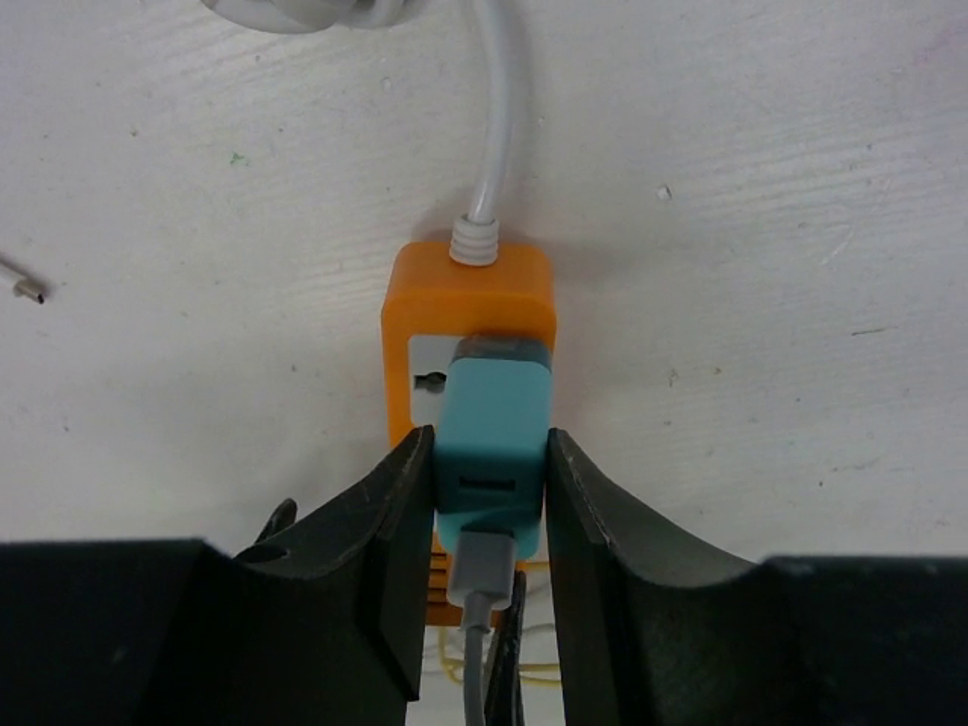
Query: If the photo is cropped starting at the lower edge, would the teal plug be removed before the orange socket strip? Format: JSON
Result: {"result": "yes"}
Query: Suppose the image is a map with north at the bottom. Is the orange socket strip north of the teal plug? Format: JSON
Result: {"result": "no"}
